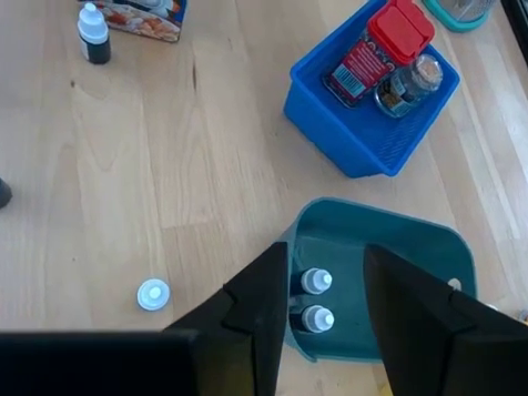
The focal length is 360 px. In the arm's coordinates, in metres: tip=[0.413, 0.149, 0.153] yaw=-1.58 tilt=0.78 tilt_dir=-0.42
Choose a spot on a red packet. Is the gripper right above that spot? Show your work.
Red packet: pixel (379, 50)
Spot straight below the gripper: (224, 297)
Error right in the image ≈ 0.096 m
Error up in the image ≈ 0.189 m
Image right, in the arm's axes = (cos(yaw), sin(yaw)) = (cos(-1.58), sin(-1.58)) = (-0.009, -1.000)
Image up, in the arm's axes = (-sin(yaw), cos(yaw)) = (1.000, -0.009)
Move = error right × image right + error up × image up = 0.096 × (-0.009, -1.000) + 0.189 × (1.000, -0.009) = (0.188, -0.098) m
Target = tip + move = (0.413, 0.149) + (0.188, -0.098) = (0.601, 0.051) m
Length of the move = √(0.188² + (-0.098)²) = 0.212 m
Lined up (within 0.02 m)? 0.212 ≥ 0.02, so no
